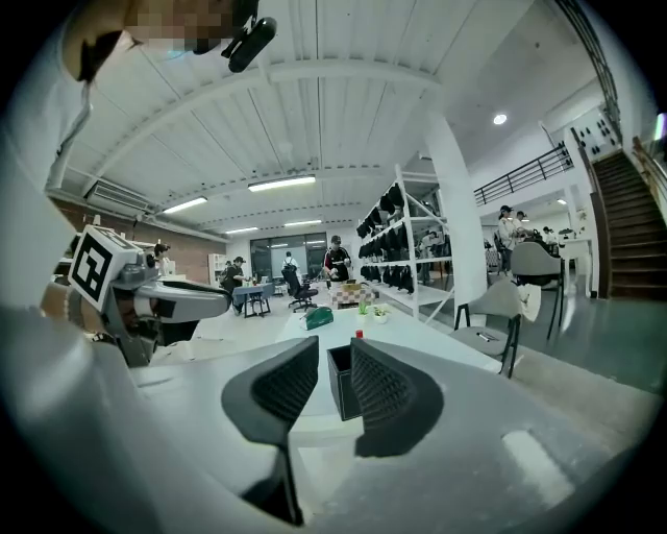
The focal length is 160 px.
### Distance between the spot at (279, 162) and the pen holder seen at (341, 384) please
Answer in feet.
About 10 ft, straight-line.

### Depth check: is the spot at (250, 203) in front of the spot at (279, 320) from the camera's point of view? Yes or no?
no

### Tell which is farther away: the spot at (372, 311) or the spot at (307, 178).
That would be the spot at (307, 178).

